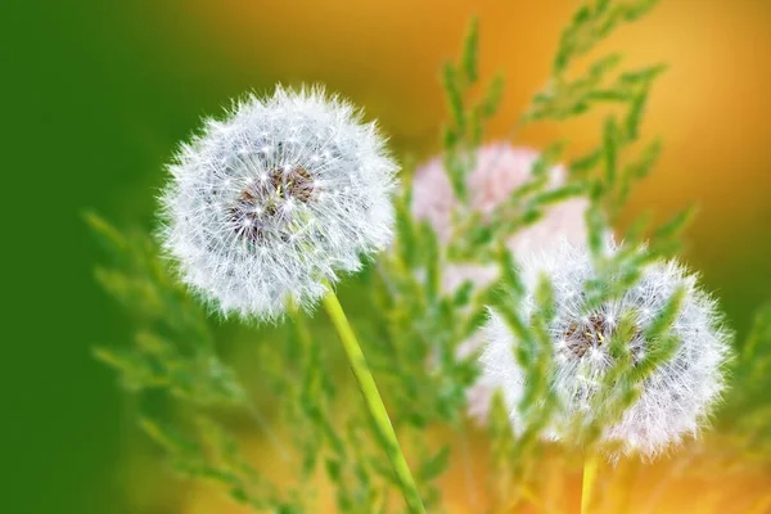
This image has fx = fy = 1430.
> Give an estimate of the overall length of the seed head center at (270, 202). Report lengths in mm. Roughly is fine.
17 millimeters
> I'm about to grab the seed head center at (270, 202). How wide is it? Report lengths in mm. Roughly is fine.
12 millimeters
